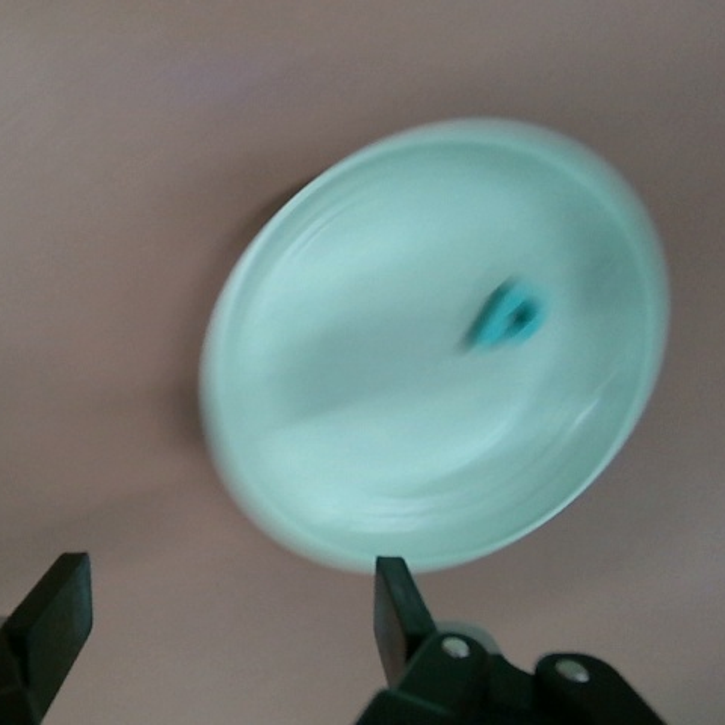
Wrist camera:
Which horizontal and vertical shift centers the end effector on the round pale mint-green plate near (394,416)? Report lengths in m. A rough figure will do.
Right: 0.07 m, then up: 0.02 m.
How much approach distance remains between the fingertips and the round pale mint-green plate? Report lengths in m. A rough figure will do.
0.11 m.
